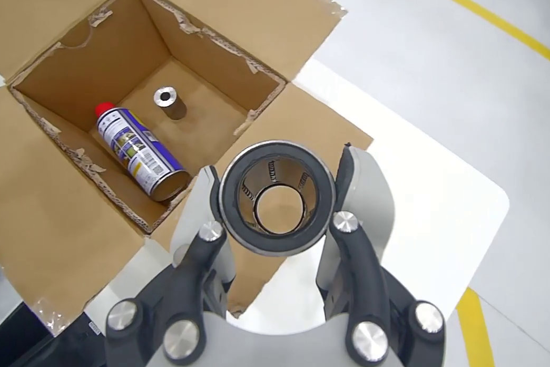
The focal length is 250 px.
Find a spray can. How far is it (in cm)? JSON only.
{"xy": [137, 152], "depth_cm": 37.2}
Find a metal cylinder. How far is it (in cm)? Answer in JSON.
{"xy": [169, 104], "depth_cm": 41.4}
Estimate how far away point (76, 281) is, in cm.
23.3
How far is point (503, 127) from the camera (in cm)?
116.0
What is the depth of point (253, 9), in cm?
32.5
